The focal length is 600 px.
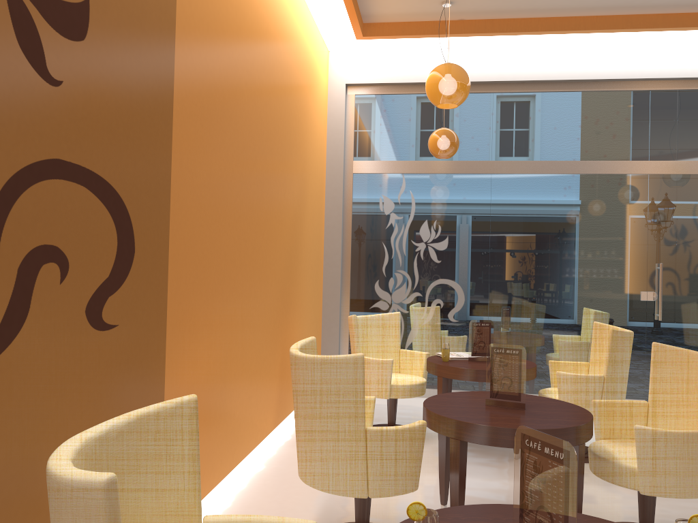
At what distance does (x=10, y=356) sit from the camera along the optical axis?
179 cm

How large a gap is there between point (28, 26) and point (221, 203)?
1741 mm

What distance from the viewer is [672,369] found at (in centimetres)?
343

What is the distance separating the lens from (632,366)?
6.42 meters

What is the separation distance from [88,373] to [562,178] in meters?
5.60

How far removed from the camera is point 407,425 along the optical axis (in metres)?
2.82

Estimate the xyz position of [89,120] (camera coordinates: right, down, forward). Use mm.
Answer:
(-932, -506, 2171)

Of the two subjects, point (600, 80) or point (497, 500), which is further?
point (600, 80)

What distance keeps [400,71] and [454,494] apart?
16.4ft

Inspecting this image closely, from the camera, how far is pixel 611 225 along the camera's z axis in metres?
6.48

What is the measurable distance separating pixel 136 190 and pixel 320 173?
13.5ft

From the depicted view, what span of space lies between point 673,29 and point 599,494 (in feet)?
15.1

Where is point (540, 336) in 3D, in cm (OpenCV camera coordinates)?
(207, 82, 656)

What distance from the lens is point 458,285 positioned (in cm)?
669

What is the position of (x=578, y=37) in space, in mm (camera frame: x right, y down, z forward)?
(2389, -2332, 6295)

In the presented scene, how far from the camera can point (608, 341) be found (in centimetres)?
439

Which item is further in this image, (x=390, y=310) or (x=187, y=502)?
(x=390, y=310)

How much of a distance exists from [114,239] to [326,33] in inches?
183

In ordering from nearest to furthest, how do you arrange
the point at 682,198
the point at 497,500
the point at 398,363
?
the point at 497,500
the point at 398,363
the point at 682,198

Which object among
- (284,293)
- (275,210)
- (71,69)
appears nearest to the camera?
(71,69)

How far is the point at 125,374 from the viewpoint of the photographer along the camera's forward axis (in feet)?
8.09

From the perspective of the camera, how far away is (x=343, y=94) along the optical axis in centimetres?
682

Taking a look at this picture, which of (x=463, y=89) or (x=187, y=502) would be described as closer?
(x=187, y=502)
